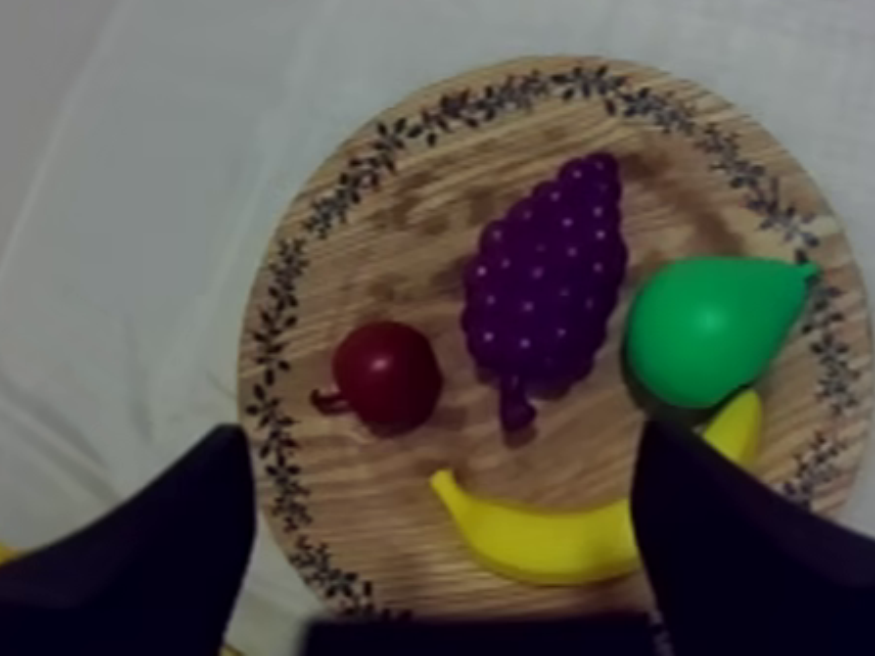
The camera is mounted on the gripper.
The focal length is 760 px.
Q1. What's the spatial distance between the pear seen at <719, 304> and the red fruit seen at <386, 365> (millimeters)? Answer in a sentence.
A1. The actual distance between the pear seen at <719, 304> and the red fruit seen at <386, 365> is close to 152 mm.

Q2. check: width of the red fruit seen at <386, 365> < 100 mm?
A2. yes

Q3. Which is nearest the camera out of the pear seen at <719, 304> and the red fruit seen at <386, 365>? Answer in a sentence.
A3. Of the pear seen at <719, 304> and the red fruit seen at <386, 365>, the lower depth value goes to the pear.

